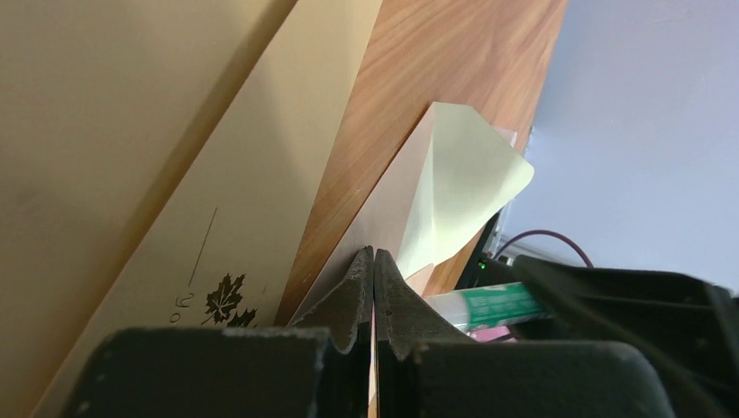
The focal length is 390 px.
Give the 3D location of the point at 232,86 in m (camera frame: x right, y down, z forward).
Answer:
(-0.023, -0.020, 0.065)

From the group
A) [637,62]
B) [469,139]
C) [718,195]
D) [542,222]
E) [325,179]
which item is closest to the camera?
[325,179]

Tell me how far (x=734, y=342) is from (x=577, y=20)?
0.54m

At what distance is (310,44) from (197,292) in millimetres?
53

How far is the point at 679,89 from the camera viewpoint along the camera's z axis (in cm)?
53.1

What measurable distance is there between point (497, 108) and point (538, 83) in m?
0.25

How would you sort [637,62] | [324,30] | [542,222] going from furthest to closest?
[542,222]
[637,62]
[324,30]

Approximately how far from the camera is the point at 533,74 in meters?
0.41

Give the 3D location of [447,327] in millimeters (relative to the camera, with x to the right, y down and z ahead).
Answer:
(15, 24, 77)

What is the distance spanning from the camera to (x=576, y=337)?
0.16 meters

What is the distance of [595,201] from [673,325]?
0.63 m

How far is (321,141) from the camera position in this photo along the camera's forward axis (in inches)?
3.73

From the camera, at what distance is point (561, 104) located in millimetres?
625

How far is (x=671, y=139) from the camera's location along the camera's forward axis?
574mm

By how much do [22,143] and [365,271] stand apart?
0.279 feet

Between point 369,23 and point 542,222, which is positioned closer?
point 369,23

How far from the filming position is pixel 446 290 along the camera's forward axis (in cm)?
40.7

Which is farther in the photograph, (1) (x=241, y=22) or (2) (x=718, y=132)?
(2) (x=718, y=132)

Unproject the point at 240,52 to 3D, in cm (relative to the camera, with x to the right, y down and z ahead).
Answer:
(-2.1, -2.6, 6.4)

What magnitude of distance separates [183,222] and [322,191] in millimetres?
46

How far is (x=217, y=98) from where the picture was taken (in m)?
0.06

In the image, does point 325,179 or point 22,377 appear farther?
point 325,179

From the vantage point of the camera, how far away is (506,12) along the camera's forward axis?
0.22 metres
